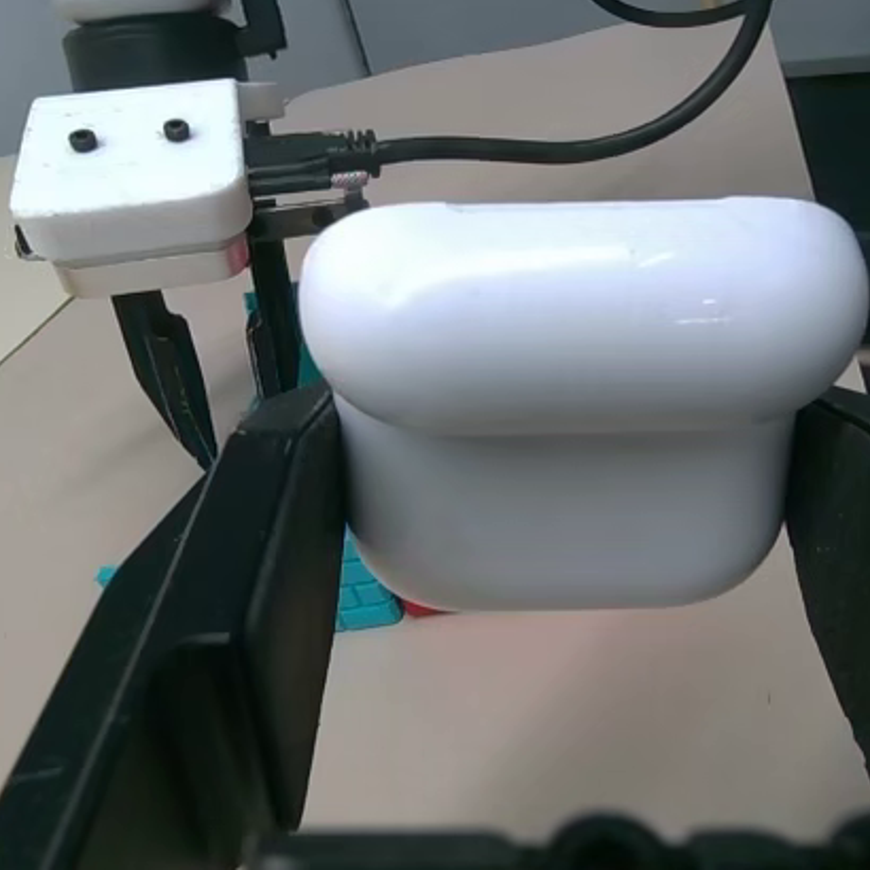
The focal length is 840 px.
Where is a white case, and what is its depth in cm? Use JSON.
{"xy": [588, 395], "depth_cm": 7.5}
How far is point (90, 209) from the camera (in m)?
0.173
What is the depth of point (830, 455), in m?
0.084
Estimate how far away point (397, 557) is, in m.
0.091
